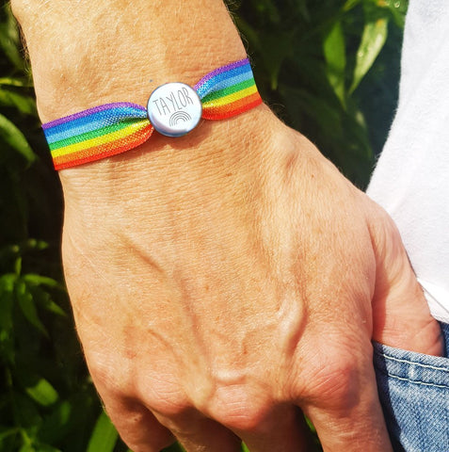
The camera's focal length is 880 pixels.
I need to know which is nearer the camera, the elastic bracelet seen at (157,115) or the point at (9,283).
elastic bracelet seen at (157,115)
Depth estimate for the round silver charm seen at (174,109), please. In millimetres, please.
252
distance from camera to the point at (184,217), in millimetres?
261
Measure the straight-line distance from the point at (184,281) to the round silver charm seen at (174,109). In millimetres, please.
51
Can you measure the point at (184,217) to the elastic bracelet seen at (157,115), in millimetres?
31
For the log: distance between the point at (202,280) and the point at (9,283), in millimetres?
128
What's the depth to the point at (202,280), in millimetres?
263
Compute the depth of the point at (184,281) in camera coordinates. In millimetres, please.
264
